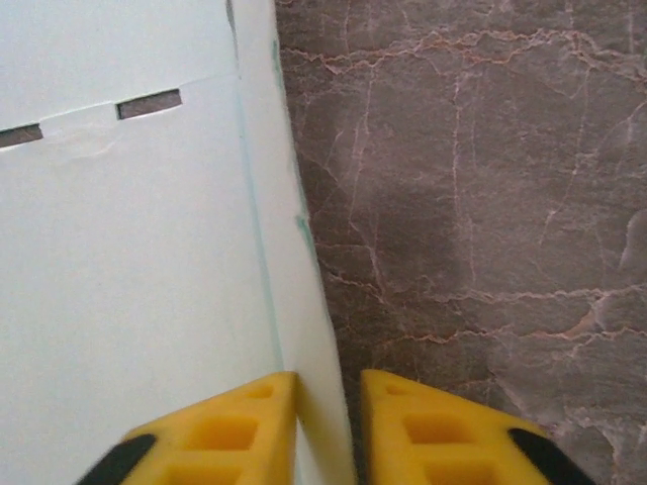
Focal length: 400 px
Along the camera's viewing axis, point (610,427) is 9.3 centimetres out.
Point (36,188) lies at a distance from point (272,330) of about 8.3 centimetres.
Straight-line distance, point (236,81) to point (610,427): 12.6 centimetres.
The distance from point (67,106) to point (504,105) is 12.0 centimetres.
